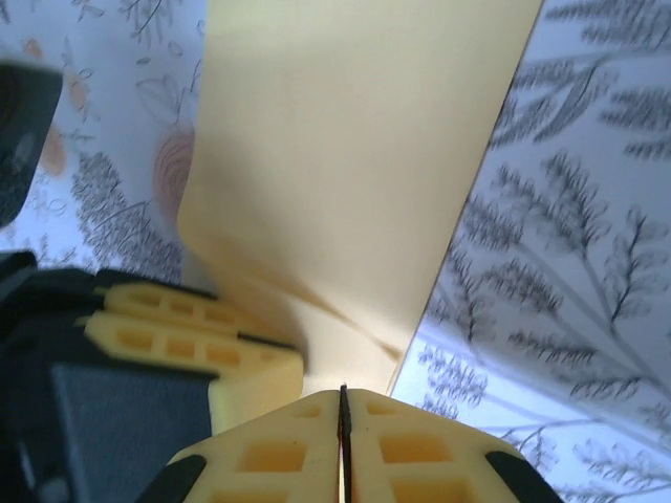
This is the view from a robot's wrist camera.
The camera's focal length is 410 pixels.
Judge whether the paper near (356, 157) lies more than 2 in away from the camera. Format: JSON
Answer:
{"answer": true}
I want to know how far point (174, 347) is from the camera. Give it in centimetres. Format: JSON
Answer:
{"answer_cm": 10.8}
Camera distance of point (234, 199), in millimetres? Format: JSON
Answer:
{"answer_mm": 138}
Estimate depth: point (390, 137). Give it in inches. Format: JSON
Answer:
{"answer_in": 4.0}
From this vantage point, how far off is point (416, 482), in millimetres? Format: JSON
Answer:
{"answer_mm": 58}
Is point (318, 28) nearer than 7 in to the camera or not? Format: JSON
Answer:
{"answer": true}
